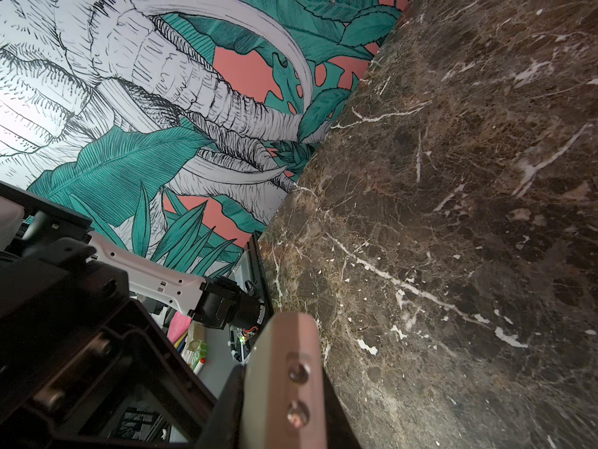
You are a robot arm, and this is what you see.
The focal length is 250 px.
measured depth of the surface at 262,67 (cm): 62
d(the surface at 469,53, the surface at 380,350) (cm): 40
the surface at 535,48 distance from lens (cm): 31
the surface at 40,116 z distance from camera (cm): 53
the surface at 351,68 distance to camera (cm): 69
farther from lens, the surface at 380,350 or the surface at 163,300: surface at 163,300
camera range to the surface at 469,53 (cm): 39
